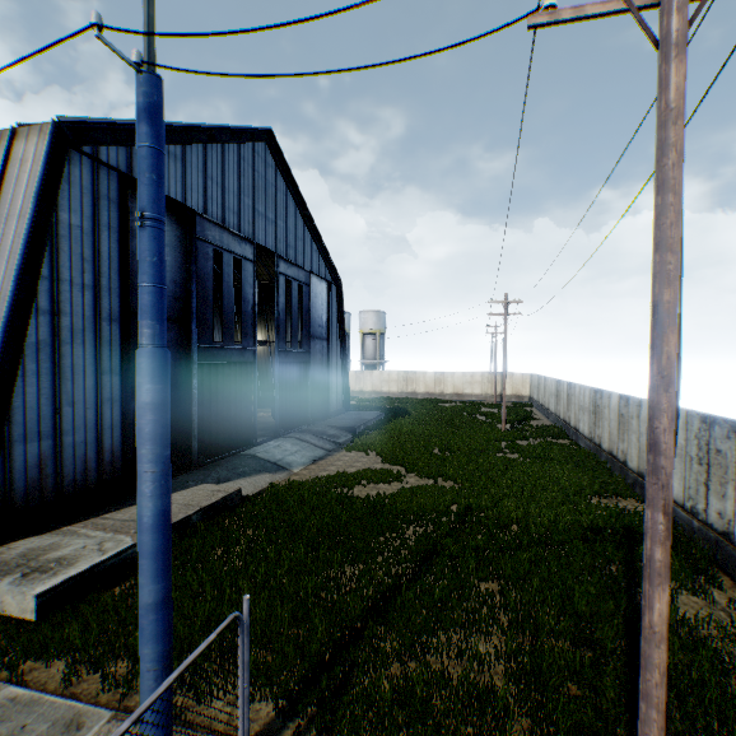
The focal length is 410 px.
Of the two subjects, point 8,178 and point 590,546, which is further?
point 8,178

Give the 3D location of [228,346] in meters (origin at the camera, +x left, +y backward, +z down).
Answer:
(6.40, -19.11, -0.94)

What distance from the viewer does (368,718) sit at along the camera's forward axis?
5.76 m

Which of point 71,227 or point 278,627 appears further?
point 71,227

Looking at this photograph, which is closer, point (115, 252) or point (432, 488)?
point (115, 252)

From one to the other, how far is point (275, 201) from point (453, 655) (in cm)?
2312

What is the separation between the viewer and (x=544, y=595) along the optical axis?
853 cm

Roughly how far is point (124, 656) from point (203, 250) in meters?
14.6

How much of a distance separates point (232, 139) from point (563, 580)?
857 inches

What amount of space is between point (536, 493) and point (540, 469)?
126 inches

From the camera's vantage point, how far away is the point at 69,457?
478 inches

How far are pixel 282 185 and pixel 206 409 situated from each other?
14288 millimetres

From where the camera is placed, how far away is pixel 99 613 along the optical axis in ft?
25.4

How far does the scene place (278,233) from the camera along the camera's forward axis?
24.0 meters

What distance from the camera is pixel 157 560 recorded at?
13.5 ft

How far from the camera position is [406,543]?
36.4 feet

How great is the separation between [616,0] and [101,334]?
47.2 feet

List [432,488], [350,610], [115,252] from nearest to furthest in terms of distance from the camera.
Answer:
[350,610], [115,252], [432,488]

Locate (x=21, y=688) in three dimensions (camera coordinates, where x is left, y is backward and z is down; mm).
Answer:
(5240, -6303, 4860)

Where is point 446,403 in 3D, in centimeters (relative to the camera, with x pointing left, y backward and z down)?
(-949, -4847, 426)

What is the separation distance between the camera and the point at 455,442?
2362cm

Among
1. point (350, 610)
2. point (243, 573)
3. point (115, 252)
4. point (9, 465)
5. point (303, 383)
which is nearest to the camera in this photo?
point (350, 610)

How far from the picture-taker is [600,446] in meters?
20.0
